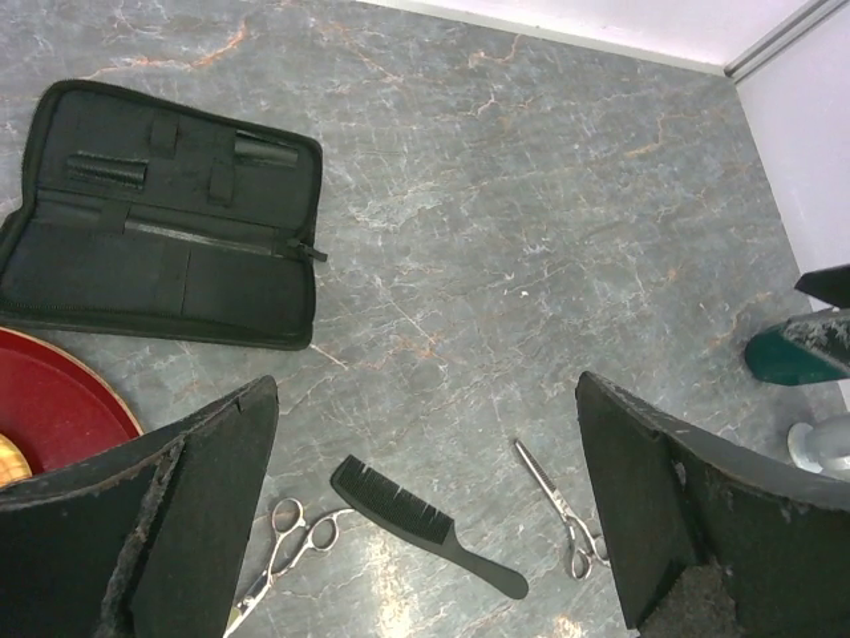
To center on the comb at pixel column 364, row 488, the arm must translate left.
Compared with the fingertips, the black case at pixel column 164, row 222 sits off to the side by 22 centimetres to the left.
Only counting the approach direction, the black case at pixel column 164, row 222 is forward of the fingertip plane by 25 centimetres.
The gap from the gripper tips to the thin handle at pixel column 497, row 574 is around 38 centimetres.
The distance from the camera to the comb at pixel column 364, row 488 comes out to 43 centimetres.
